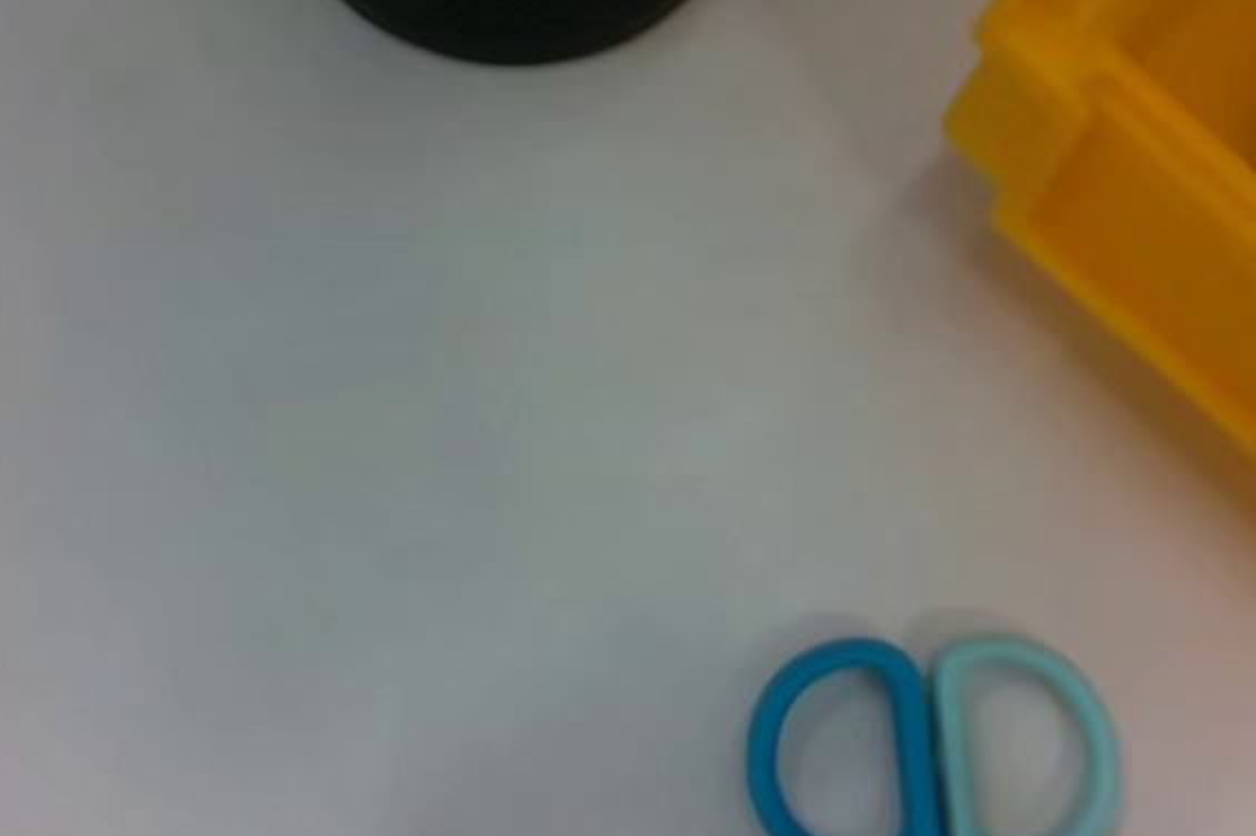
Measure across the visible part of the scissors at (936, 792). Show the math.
Real span ≈ 5.3 cm
Endpoints: (751, 792), (1120, 792)
Span in the image = 1120 - 751 = 369 px
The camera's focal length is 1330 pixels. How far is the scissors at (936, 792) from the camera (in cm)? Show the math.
Depth = focal length * real span / span in the image = 1330 * 5.3 / 369 = 19.1 cm
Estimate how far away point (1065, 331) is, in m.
0.21
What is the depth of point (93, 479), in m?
0.20
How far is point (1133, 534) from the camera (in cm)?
20.7
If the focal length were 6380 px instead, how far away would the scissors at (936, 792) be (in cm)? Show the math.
Depth = focal length * real span / span in the image = 6380 * 5.3 / 369 = 91.6 cm
